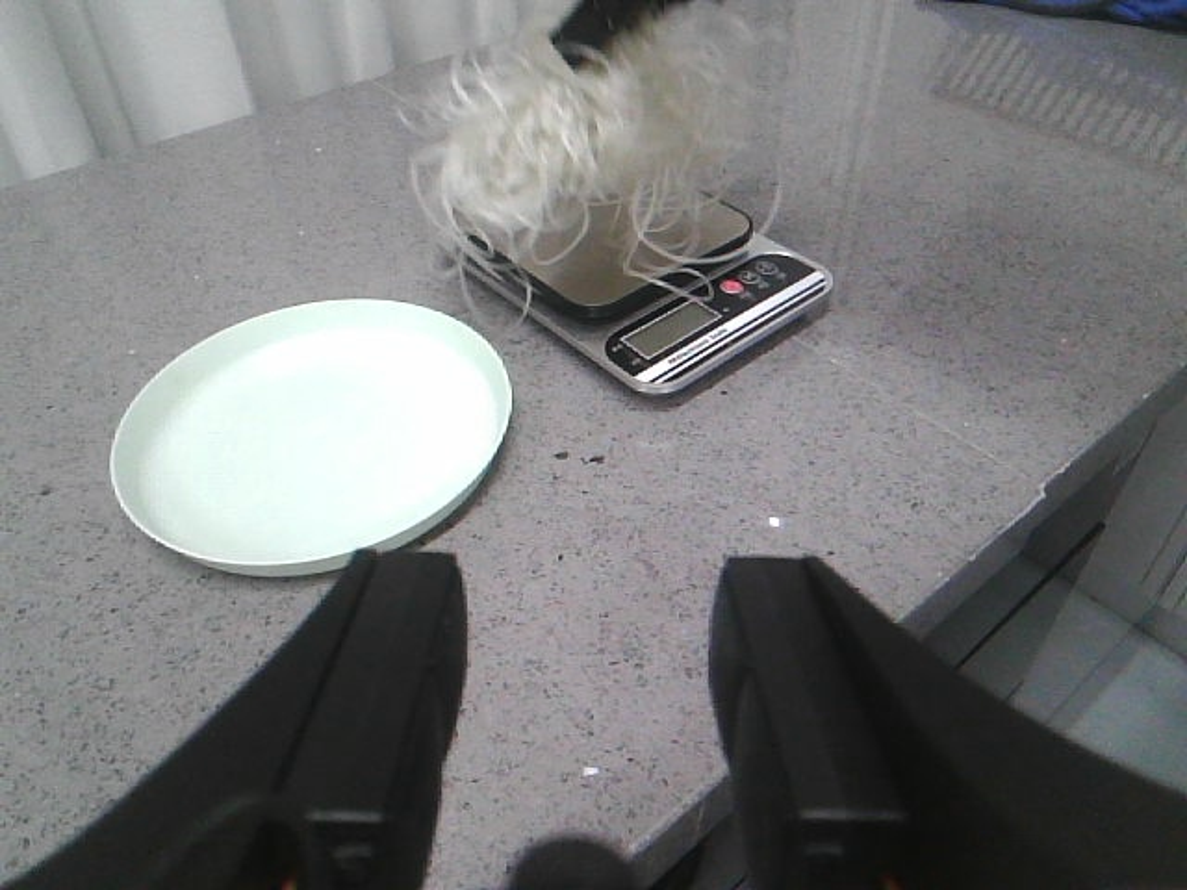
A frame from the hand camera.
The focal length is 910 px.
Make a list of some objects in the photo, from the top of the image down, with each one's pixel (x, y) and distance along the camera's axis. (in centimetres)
- digital kitchen scale: [653, 338]; 46.7 cm
- white plate: [295, 440]; 44.0 cm

